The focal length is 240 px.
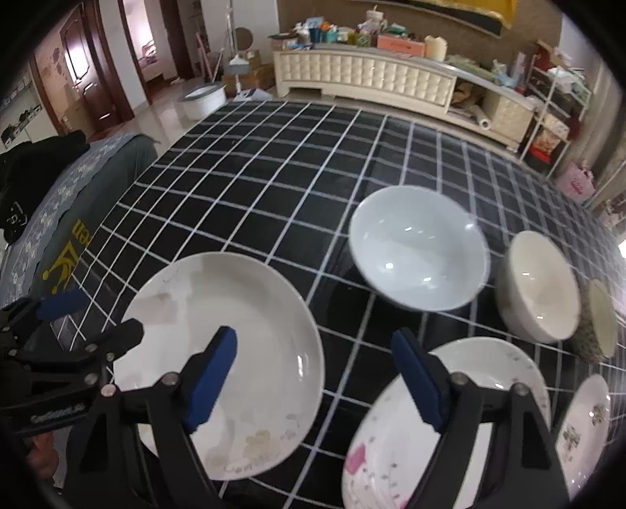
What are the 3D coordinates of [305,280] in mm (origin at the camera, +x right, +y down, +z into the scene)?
(-8, 13, 210)

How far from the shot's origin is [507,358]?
13.5 cm

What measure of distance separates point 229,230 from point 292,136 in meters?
0.194

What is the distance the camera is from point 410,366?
0.288 ft

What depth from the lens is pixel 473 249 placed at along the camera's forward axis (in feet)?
0.541

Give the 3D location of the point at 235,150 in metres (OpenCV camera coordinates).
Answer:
(-0.119, -0.173, 0.318)

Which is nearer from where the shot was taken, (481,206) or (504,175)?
(481,206)

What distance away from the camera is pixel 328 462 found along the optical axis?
133 millimetres

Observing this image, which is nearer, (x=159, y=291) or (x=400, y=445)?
(x=400, y=445)

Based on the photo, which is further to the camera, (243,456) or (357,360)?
(357,360)

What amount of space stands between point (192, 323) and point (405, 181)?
0.929 ft

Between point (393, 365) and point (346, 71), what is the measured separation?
1.577m

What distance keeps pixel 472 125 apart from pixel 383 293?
1625mm

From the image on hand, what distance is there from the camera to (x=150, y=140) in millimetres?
504

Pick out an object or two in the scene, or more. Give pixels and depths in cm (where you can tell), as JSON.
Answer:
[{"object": "pink-flowered plate", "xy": [405, 440], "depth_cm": 13.2}, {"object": "checked tablecloth", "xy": [274, 188], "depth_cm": 27.0}, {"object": "small patterned plate", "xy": [587, 427]}, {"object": "plain white plate", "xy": [267, 352], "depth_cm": 17.0}]

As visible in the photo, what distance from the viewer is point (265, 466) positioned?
110 millimetres

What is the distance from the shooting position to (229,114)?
0.396m

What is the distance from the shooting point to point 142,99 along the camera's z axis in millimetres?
1704
